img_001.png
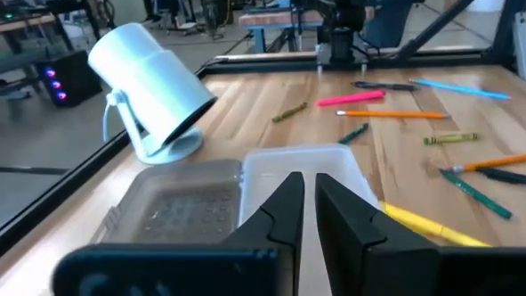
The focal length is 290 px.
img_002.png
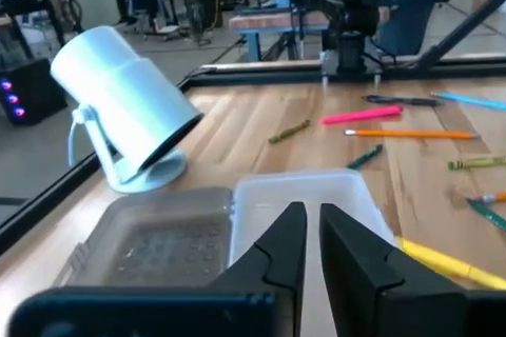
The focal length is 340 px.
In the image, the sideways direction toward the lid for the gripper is left.
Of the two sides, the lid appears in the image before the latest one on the left.
